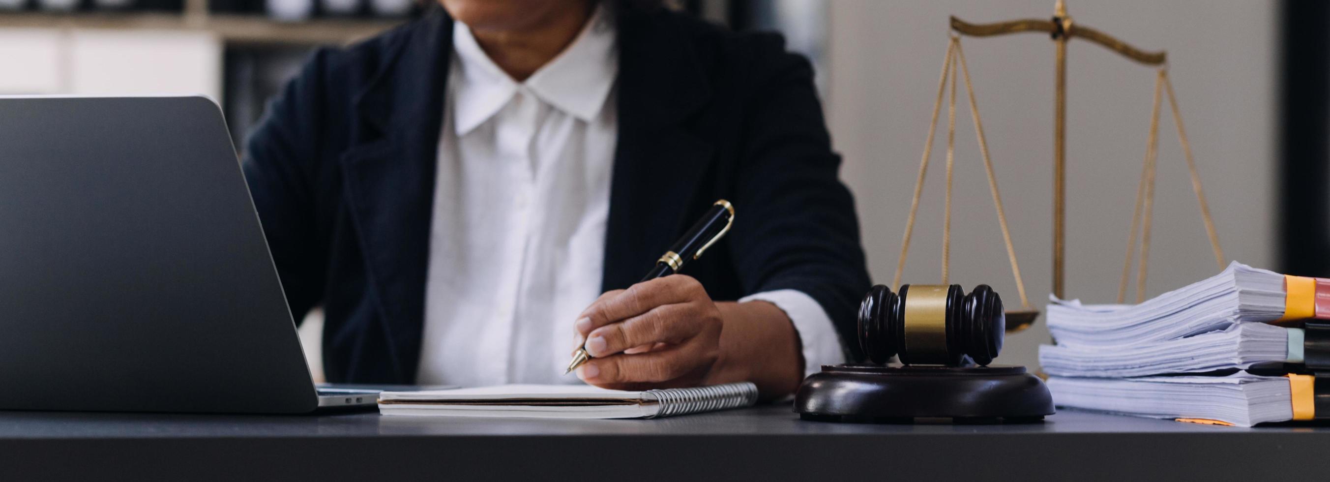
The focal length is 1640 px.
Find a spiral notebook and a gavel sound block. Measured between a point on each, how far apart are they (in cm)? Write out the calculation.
Spiral notebook: pixel (565, 401), depth ≈ 80.9 cm
Gavel sound block: pixel (927, 362), depth ≈ 83.6 cm
Difference across the image ≈ 18.4 cm
Depth difference = 83.6 - 80.9 = 2.7 cm
Straight-line distance = √(difference across the image² + depth difference²) = √(18.4² + 2.7²) = 18.6 cm
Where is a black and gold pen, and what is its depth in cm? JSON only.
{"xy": [681, 255], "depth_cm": 99.6}
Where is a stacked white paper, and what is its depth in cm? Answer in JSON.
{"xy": [1177, 345], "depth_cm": 84.7}
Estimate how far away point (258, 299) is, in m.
0.792
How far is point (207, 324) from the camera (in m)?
0.808
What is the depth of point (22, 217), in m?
0.795
